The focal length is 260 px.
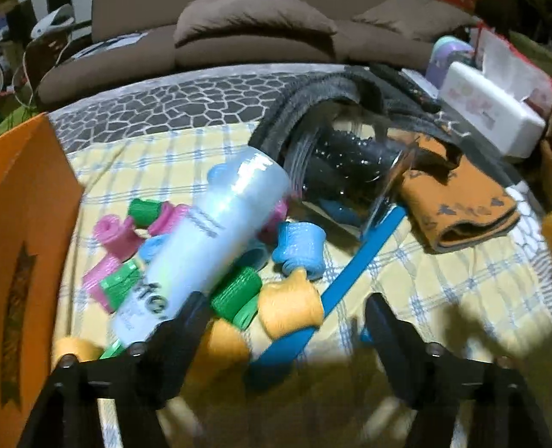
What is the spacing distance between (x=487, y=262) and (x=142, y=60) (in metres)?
0.991

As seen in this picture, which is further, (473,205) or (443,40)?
(443,40)

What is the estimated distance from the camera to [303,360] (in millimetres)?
129

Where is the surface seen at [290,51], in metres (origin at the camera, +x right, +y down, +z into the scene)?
(0.044, -0.575, 0.747)

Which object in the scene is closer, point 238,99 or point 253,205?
point 253,205

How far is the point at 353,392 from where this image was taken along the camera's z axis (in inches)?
4.57

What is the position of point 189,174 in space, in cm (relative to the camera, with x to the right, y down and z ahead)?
(-7.7, -4.3, 22.1)

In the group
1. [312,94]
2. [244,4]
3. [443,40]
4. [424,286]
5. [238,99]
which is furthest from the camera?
[244,4]

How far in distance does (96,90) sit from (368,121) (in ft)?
3.199

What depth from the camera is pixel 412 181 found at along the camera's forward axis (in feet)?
0.608

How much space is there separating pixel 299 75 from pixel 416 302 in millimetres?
387

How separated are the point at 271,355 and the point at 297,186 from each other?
10.0 centimetres

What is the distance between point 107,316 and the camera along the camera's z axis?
138 millimetres

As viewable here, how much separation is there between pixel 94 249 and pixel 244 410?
6.12 inches

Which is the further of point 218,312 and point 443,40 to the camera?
point 443,40

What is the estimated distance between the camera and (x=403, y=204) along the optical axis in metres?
0.198

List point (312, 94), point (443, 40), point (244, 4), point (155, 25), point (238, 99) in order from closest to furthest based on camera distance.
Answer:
point (312, 94) < point (238, 99) < point (443, 40) < point (244, 4) < point (155, 25)

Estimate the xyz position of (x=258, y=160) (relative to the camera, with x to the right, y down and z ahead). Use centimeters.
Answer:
(-0.8, -3.0, 12.0)

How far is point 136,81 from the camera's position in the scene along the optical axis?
72.9 centimetres

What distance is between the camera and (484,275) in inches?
6.22

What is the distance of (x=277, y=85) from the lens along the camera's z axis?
35.7 centimetres

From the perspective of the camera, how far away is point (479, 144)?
27.6 cm

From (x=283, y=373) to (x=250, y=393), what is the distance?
0.067 ft
